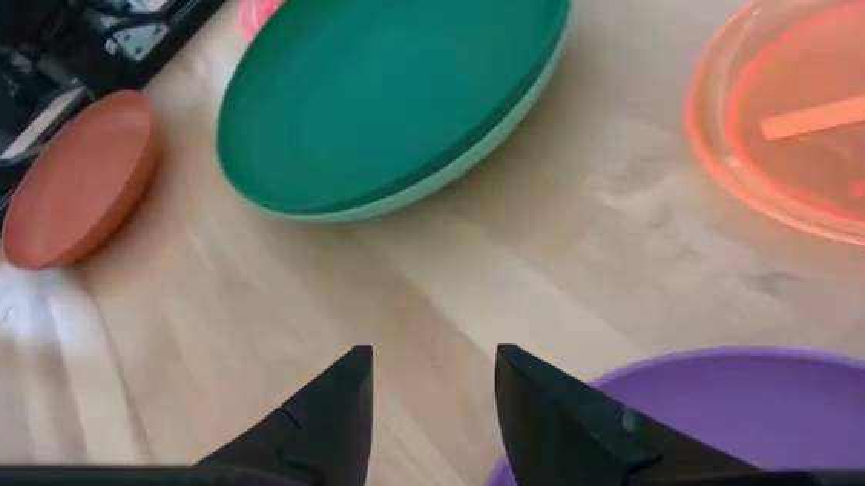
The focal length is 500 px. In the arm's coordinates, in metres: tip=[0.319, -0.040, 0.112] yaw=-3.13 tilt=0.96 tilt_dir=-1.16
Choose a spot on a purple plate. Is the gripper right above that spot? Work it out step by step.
Purple plate: at (772, 403)
Spot straight below the gripper: (552, 449)
Offset right in the image ≈ 0.077 m
Offset up in the image ≈ 0.008 m
Image right, in the arm's axes = (cos(yaw), sin(yaw)) = (cos(-3.13), sin(-3.13)) = (-1.000, -0.012)
Image up, in the arm's axes = (-sin(yaw), cos(yaw)) = (0.012, -1.000)
Move = offset right × image right + offset up × image up = 0.077 × (-1.000, -0.012) + 0.008 × (0.012, -1.000) = (-0.077, -0.009) m
New position = tip + move = (0.319, -0.040) + (-0.077, -0.009) = (0.242, -0.049) m
Distance to move = √((-0.077)² + (-0.009)²) = 0.078 m
Lined up (within 0.02 m)? 0.078 ≥ 0.02, so no
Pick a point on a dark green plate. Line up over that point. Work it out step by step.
Dark green plate: at (376, 83)
Spot straight below the gripper: (552, 449)
Offset right in the image ≈ -0.079 m
Offset up in the image ≈ 0.251 m
Image right, in the arm's axes = (cos(yaw), sin(yaw)) = (cos(-3.13), sin(-3.13)) = (-1.000, -0.012)
Image up, in the arm's axes = (-sin(yaw), cos(yaw)) = (0.012, -1.000)
Move = offset right × image right + offset up × image up = -0.079 × (-1.000, -0.012) + 0.251 × (0.012, -1.000) = (0.082, -0.250) m
New position = tip + move = (0.319, -0.040) + (0.082, -0.250) = (0.401, -0.290) m
Distance to move = √(0.082² + (-0.250)²) = 0.263 m
Lined up before the move (within 0.02 m)? 0.263 ≥ 0.02, so no
